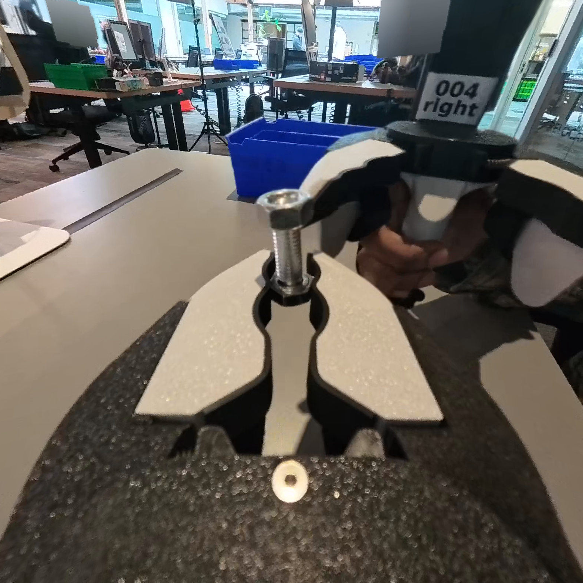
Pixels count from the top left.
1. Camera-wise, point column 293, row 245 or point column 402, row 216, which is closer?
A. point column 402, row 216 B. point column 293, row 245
B
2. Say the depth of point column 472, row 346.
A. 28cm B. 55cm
A
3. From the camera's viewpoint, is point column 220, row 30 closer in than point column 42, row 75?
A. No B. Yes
A
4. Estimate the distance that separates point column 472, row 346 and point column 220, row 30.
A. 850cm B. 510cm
B
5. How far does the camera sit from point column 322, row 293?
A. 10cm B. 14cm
A
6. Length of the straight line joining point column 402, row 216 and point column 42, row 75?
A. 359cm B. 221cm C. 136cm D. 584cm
A
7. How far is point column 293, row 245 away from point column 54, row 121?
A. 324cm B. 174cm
A
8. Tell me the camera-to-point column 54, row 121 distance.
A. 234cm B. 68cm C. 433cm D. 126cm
A
